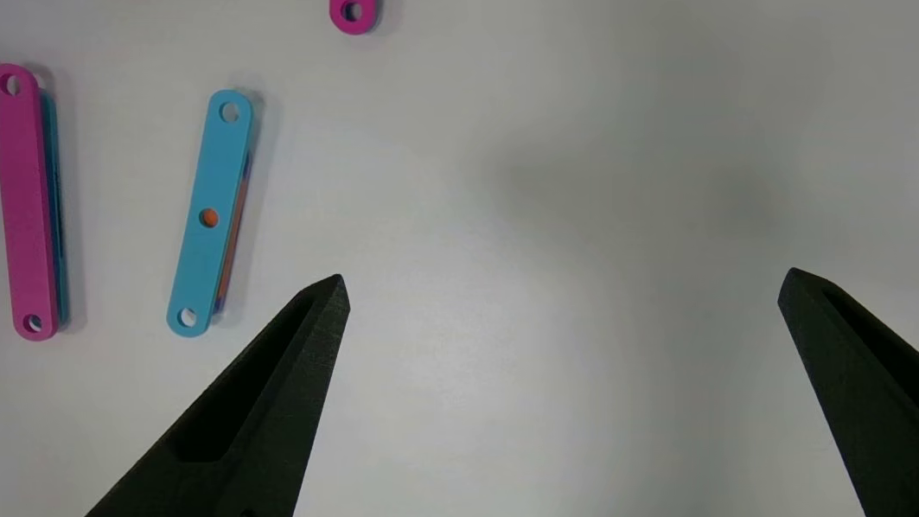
| width of the pink strip in scene | 2.2 cm |
| measured depth of the pink strip | 26.6 cm |
| the pink strip measured length | 12.9 cm |
